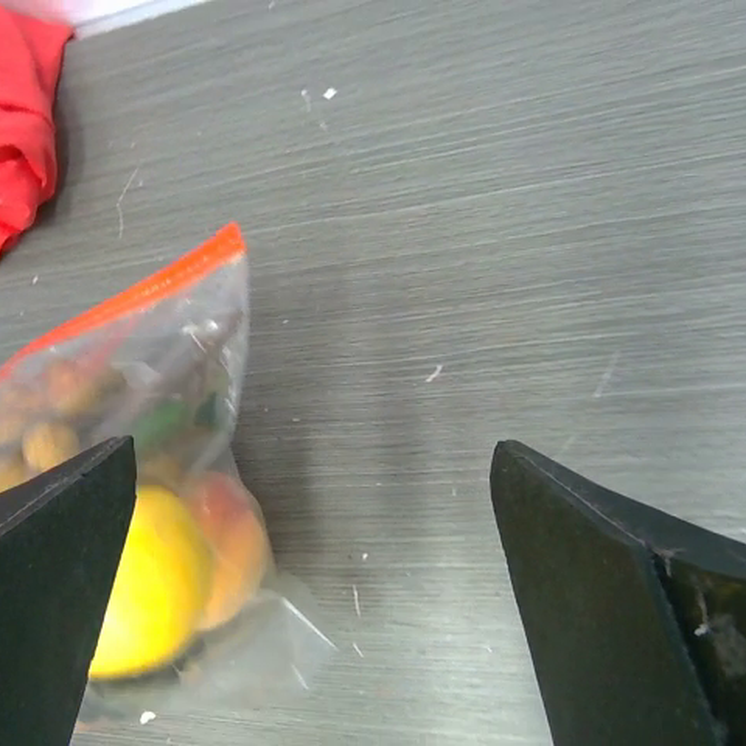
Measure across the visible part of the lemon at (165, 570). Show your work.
Physical size ≈ 6.7 cm
Opposite edges: (138, 673), (183, 506)
Size in pixels = √((183 − 138)² + (673 − 506)²) = 173 px
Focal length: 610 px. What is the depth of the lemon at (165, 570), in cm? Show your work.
Depth = focal length × physical size ÷ size in pixels = 610 × 6.7 ÷ 173 = 23.6 cm
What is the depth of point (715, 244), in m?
0.320
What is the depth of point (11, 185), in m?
0.422
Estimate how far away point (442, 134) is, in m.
0.383
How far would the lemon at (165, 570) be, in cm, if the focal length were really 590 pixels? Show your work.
Depth = focal length × physical size ÷ size in pixels = 590 × 6.7 ÷ 173 = 22.8 cm
